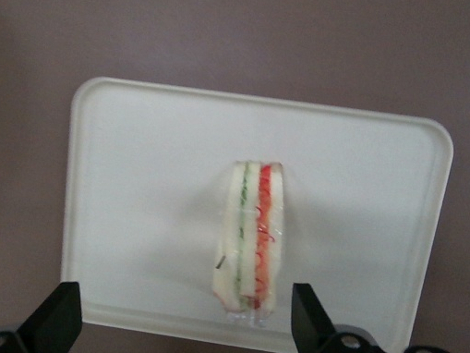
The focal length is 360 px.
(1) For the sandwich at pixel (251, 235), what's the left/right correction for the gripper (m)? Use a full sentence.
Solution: The lateral move that lines the hand up with the sandwich at pixel (251, 235) is 0.045 meters right.
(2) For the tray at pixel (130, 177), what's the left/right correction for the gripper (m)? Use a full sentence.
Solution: The lateral move that lines the hand up with the tray at pixel (130, 177) is 0.076 meters left.
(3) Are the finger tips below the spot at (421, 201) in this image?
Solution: Yes.
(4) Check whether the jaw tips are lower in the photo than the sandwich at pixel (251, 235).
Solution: Yes.
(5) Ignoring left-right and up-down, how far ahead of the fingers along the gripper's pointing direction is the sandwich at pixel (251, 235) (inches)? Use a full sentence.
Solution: In the gripper's forward direction, the gap from the tips to the sandwich at pixel (251, 235) measures 6.0 inches.
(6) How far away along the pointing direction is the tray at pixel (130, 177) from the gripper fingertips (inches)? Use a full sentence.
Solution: Only counting the approach direction, the tray at pixel (130, 177) is forward of the fingertip plane by 8.5 inches.
